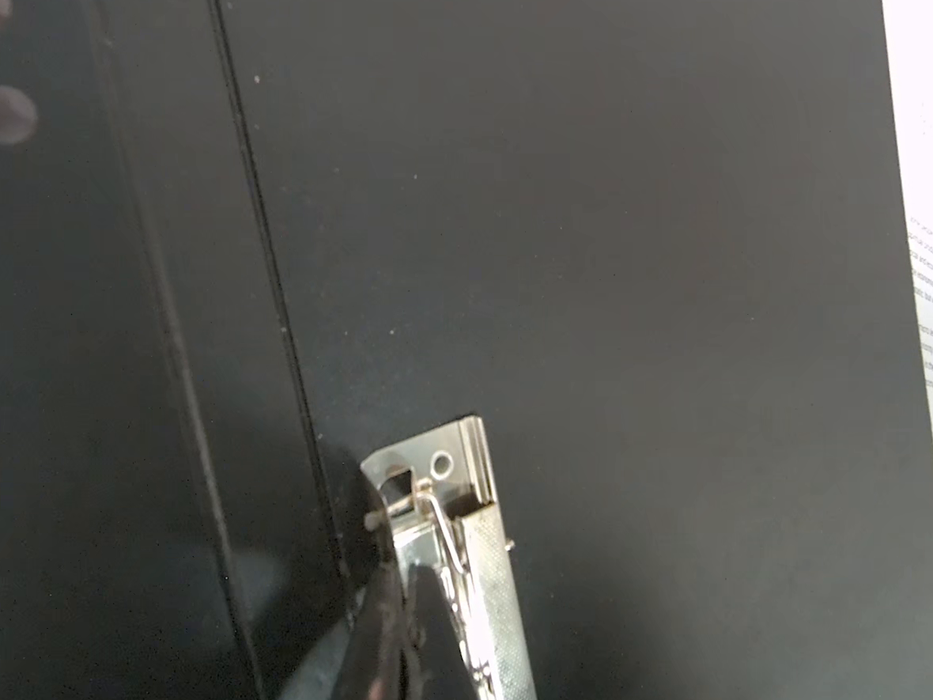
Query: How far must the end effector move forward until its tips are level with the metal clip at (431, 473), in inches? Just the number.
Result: 0.7
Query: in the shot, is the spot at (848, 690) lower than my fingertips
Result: yes
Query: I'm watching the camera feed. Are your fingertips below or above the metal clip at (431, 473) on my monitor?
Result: below
